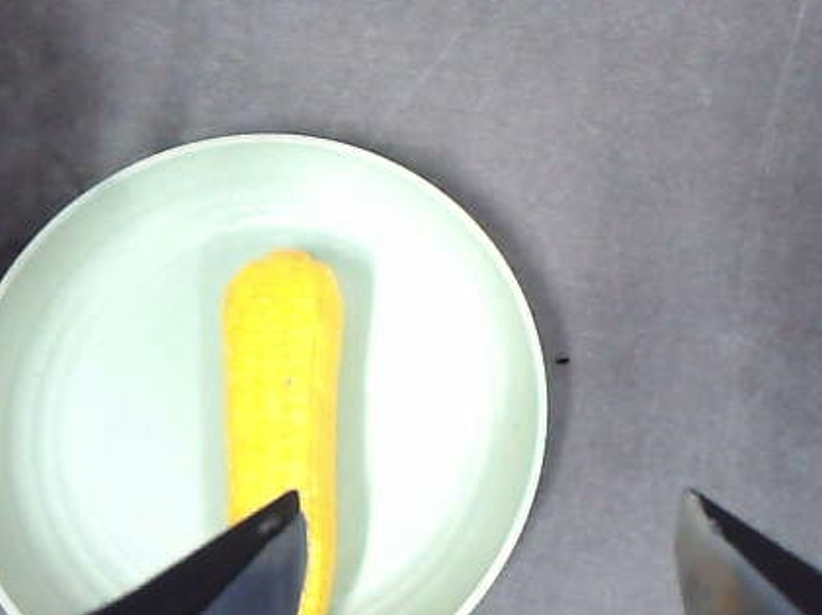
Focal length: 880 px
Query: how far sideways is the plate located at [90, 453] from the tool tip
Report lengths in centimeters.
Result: Estimate: 14.6 centimetres left.
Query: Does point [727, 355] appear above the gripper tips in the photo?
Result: Yes.
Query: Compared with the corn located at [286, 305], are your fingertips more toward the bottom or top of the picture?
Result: The fingertips are closer to the bottom edge than the corn located at [286, 305].
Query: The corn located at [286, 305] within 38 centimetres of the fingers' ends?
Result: yes
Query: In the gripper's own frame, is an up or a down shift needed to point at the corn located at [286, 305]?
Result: It's down in the gripper's frame.
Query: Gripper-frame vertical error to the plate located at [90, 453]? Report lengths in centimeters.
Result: It's 8.1 centimetres down in the gripper's frame.
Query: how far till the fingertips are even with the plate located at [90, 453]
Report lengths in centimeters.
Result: Something like 16.9 centimetres.
